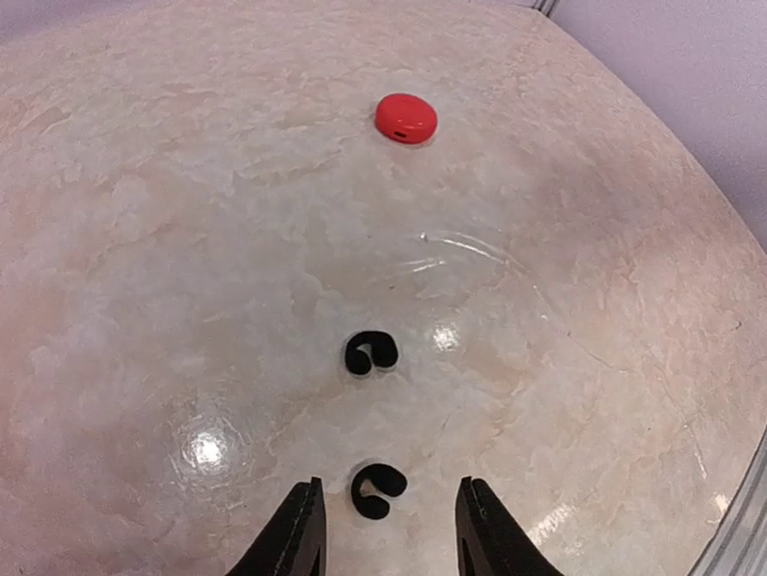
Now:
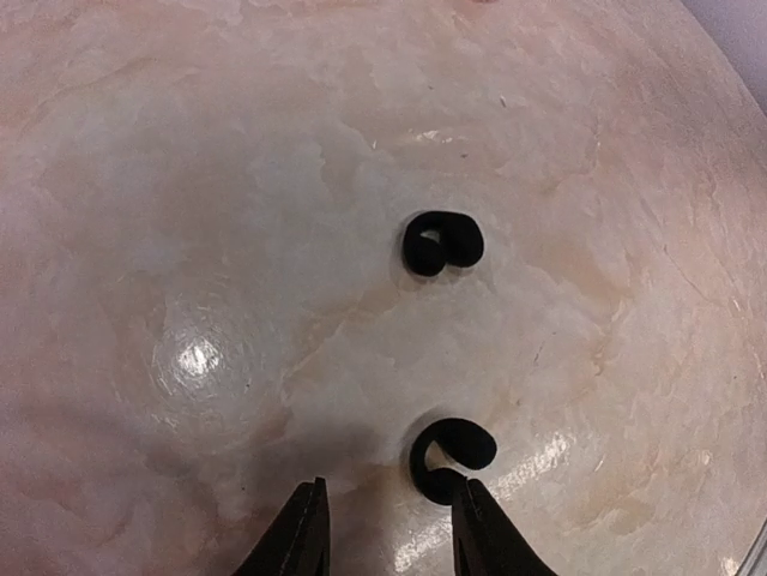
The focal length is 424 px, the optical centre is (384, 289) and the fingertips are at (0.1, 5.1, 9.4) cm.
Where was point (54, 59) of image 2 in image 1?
[103, 218]
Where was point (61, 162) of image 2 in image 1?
[121, 300]
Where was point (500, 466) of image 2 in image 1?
[416, 497]
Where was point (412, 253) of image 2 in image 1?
[350, 361]
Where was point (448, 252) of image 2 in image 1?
[374, 359]
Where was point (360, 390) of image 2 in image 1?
[318, 447]
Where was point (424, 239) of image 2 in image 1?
[358, 351]
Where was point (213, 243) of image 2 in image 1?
[224, 357]
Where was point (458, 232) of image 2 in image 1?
[380, 345]
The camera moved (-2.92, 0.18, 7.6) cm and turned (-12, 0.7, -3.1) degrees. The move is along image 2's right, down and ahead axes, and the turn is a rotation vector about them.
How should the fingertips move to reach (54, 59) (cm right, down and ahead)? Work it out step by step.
In image 1: (103, 218)
Lens distortion: too large to triangulate
Depth ~ 12.1 cm
Right of the camera ~ -13.9 cm
Down from the camera ~ -9.7 cm
Offset = (right, down, depth) - fingertips = (-13.9, -9.7, 12.1) - (0.1, 5.1, 9.4) = (-14.0, -14.8, 2.7) cm
Is that point where the fingertips would close? no
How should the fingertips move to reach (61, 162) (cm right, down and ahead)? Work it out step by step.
In image 1: (121, 300)
Lens distortion: too large to triangulate
Depth ~ 11.2 cm
Right of the camera ~ -11.1 cm
Down from the camera ~ -4.4 cm
Offset = (right, down, depth) - fingertips = (-11.1, -4.4, 11.2) - (0.1, 5.1, 9.4) = (-11.2, -9.5, 1.8) cm
Is that point where the fingertips would close? no
